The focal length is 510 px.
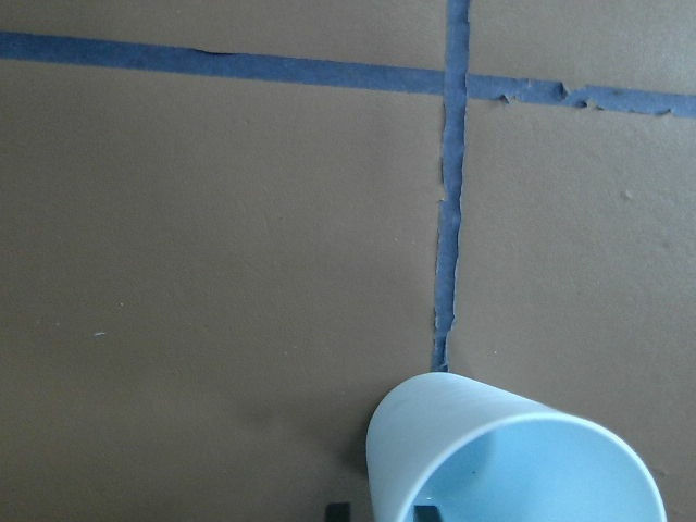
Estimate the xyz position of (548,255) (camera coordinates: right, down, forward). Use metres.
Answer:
(0.085, -0.004, 0.216)

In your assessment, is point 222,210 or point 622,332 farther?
point 622,332

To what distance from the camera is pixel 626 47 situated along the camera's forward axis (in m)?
0.22

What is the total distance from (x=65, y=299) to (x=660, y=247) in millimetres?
247

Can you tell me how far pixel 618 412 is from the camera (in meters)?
0.22

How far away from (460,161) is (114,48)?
14.0 cm

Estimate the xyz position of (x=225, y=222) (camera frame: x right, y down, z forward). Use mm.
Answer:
(-47, -16, 195)

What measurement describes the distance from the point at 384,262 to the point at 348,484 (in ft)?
0.30

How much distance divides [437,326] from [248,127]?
110mm

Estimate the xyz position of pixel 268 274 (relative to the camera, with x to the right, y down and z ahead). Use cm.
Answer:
(-3.2, 0.4, 19.9)

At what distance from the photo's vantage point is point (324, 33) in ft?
0.65

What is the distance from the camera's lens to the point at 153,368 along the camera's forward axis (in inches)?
7.63

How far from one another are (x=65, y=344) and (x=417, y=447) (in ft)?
0.44

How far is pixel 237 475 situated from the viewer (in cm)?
20.0

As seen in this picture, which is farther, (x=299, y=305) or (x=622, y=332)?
(x=622, y=332)

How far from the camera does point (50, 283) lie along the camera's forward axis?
0.19 m

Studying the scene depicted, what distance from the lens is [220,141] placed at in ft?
0.64

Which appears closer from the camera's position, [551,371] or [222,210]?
[222,210]

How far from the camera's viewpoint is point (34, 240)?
7.30 inches

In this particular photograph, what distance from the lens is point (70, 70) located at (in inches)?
7.28

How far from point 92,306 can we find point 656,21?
262 millimetres
